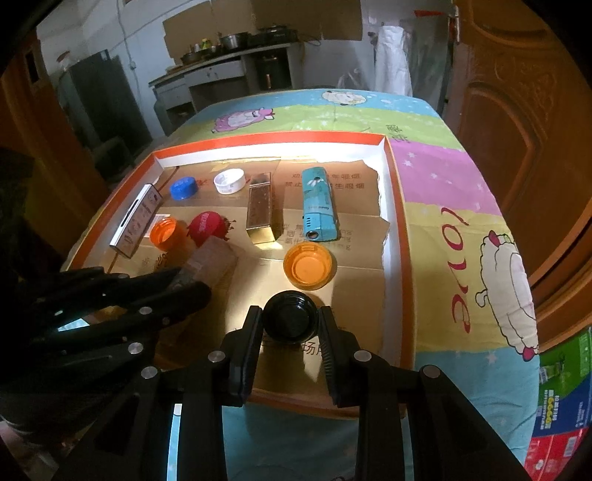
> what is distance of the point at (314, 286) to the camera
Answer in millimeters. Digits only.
138
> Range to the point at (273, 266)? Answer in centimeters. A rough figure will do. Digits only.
15
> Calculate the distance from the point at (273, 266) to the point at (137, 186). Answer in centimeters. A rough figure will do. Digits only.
23
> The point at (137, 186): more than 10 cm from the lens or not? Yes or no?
Yes
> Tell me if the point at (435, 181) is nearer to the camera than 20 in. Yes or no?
Yes
